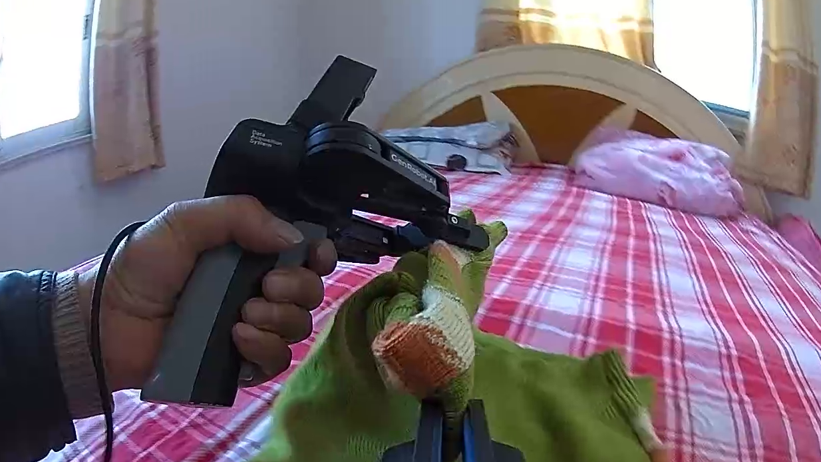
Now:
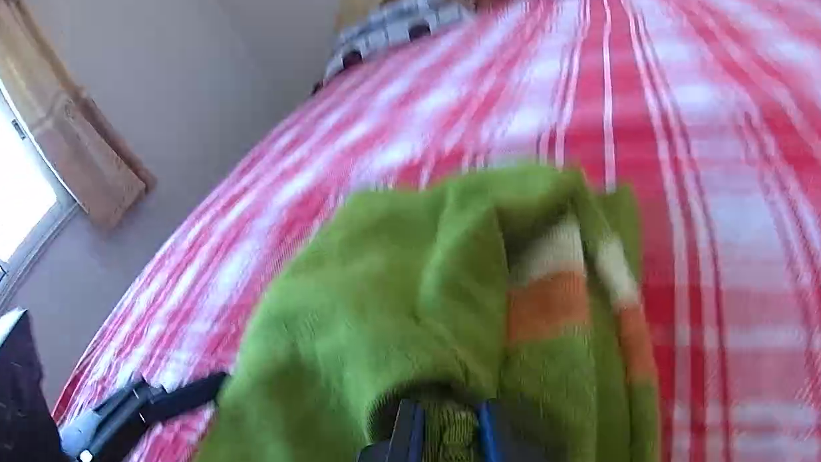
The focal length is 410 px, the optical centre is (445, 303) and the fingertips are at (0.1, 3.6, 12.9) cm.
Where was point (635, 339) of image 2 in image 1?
out of view
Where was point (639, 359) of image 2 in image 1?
out of view
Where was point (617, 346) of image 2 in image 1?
out of view
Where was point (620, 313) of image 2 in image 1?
[652, 451]
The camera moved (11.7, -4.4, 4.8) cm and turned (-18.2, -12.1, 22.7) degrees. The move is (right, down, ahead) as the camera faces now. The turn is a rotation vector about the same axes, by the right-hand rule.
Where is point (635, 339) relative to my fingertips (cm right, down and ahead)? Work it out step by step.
In image 1: out of view, so can't triangulate
Depth by eye ≈ 14.4 cm
Right of the camera ≈ 7.3 cm
Down from the camera ≈ 1.4 cm
From the fingertips = (right, down, depth) - fingertips = (7.3, 1.4, 14.4) - (0.1, 3.6, 12.9) = (7.2, -2.2, 1.5) cm
Between the fingers? no
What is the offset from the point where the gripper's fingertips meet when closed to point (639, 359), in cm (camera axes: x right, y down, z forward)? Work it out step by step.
In image 1: out of view, so can't triangulate
Depth by eye ≈ 13.8 cm
Right of the camera ≈ 7.1 cm
Down from the camera ≈ 2.1 cm
From the fingertips = (right, down, depth) - fingertips = (7.1, 2.1, 13.8) - (0.1, 3.6, 12.9) = (7.0, -1.5, 0.9) cm
Between the fingers? no
